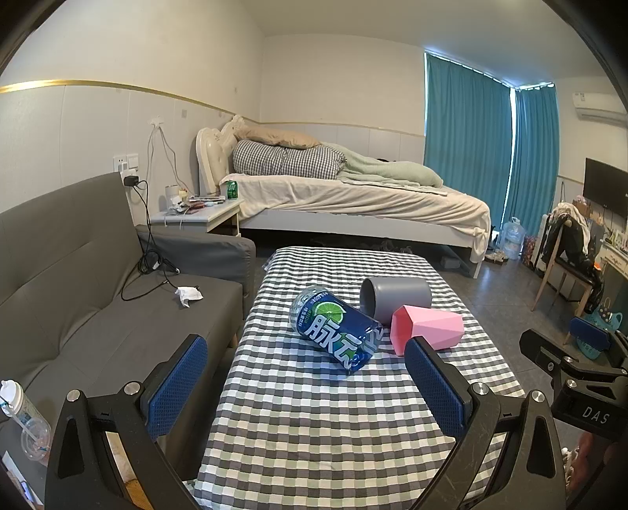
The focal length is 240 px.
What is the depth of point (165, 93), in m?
0.937
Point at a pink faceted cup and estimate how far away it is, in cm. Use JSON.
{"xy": [426, 328], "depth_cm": 26.8}
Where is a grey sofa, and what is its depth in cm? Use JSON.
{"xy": [98, 298], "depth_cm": 62.2}
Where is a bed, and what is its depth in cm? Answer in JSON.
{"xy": [353, 196], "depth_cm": 148.5}
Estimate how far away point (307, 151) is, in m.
1.656
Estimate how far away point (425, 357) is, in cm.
8.8
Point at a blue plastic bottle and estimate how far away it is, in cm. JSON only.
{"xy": [336, 334], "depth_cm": 26.2}
